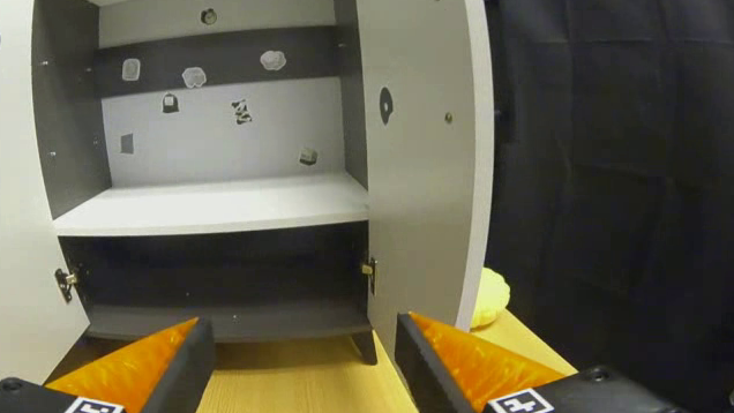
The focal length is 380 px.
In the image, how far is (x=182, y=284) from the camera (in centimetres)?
63.3

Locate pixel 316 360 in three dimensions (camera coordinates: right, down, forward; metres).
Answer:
(-0.077, 0.316, 0.608)

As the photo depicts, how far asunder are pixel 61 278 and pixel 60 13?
1.640 ft

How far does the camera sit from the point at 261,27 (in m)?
0.599

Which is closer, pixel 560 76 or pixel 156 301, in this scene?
pixel 156 301

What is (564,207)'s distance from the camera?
3.159 ft

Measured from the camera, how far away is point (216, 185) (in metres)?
0.631

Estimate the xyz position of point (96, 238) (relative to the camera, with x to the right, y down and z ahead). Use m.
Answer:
(-0.500, 0.088, 0.559)

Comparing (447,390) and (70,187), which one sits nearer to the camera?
(447,390)

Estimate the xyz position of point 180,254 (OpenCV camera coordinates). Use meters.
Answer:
(-0.385, 0.126, 0.702)

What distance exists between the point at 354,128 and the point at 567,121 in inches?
26.16

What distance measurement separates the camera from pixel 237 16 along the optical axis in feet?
1.903

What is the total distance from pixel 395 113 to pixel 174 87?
1.562 ft

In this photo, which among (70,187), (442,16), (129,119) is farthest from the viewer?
(129,119)

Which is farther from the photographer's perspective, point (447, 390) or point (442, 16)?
point (442, 16)

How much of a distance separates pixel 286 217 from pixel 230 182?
22.6 cm

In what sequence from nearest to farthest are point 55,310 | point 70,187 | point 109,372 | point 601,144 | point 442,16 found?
1. point 109,372
2. point 442,16
3. point 55,310
4. point 70,187
5. point 601,144

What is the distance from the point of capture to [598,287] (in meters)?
0.905

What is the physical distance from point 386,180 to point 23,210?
475 mm

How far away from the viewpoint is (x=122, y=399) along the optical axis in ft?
0.251

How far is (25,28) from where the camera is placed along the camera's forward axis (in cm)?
28.4

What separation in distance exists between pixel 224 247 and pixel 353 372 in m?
0.386

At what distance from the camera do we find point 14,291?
290mm
